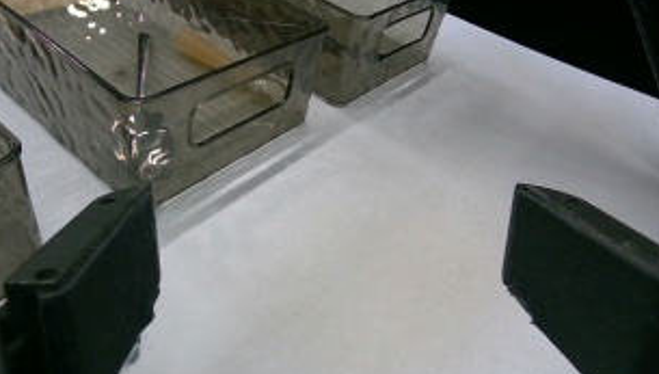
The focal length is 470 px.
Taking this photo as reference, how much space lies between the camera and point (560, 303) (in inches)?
3.40

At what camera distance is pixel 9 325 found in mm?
61

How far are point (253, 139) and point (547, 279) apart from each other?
23.9 cm

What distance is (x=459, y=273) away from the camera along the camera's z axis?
27.5cm

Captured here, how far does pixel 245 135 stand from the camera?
0.295 m

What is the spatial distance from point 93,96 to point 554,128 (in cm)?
37.0

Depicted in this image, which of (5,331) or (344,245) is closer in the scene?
(5,331)

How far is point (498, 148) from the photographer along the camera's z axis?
0.381m

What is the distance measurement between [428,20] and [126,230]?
39.2 cm

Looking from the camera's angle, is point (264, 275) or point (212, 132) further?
point (212, 132)

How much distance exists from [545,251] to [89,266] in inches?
3.09

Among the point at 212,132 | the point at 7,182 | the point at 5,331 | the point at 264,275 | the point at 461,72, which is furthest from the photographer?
the point at 461,72

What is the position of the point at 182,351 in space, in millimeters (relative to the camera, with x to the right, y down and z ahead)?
(-66, 74, 207)

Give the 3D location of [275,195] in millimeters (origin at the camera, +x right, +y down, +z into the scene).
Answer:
(-34, 5, 291)

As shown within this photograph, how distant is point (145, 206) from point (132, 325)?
2.2 cm

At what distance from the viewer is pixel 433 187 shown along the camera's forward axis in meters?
0.329

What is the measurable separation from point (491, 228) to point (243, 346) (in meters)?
0.179

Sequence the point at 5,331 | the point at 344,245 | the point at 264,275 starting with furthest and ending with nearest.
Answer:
the point at 344,245 > the point at 264,275 > the point at 5,331

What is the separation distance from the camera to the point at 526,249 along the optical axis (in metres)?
0.095

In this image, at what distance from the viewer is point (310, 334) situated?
0.745 feet

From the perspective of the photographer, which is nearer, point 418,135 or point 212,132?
point 212,132

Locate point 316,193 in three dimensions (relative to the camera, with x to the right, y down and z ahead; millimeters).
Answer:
(-9, 4, 300)

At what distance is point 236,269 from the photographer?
245 mm
